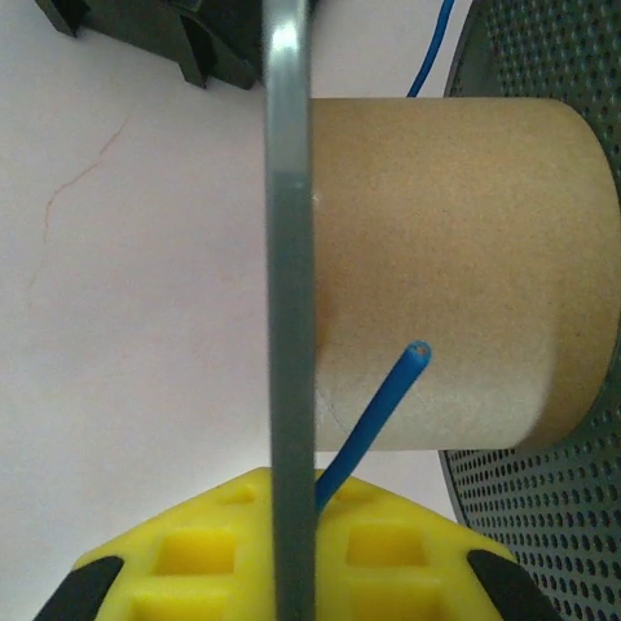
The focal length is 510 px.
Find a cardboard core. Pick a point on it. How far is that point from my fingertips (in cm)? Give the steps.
Where the fingertips would meet: at (296, 499), depth ≈ 9.4 cm
Cardboard core: at (456, 272), depth ≈ 9.1 cm
Forward = object depth - fingertip depth = 9.1 - 9.4 = -0.3 cm
Right of the fingertips ≈ 2.9 cm
Down from the fingertips ≈ -4.2 cm
Distance = √(forward² + right² + down²) = √((-0.3)² + 2.9² + (-4.2)²) = 5.1 cm
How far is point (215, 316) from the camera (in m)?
0.299
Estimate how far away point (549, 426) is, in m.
0.103
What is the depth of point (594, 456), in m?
0.102
